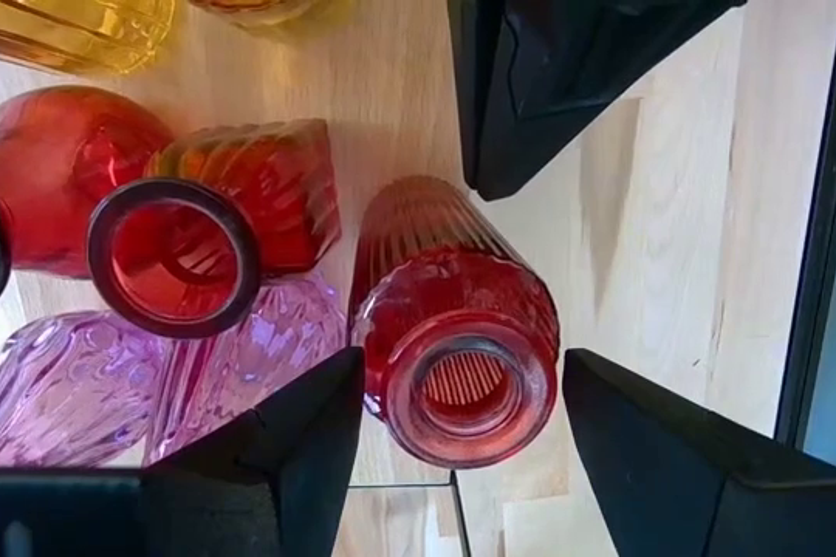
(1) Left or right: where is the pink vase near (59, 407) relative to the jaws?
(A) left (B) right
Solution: (A) left
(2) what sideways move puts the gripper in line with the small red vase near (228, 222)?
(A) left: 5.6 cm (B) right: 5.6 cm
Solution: (A) left: 5.6 cm
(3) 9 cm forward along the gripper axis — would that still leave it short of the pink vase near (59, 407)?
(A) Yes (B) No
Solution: (B) No
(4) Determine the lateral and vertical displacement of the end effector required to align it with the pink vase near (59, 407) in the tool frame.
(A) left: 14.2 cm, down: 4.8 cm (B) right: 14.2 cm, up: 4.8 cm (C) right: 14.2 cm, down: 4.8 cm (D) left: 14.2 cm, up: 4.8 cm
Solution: (A) left: 14.2 cm, down: 4.8 cm
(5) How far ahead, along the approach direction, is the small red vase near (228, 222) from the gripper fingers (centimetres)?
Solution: 1.7 cm
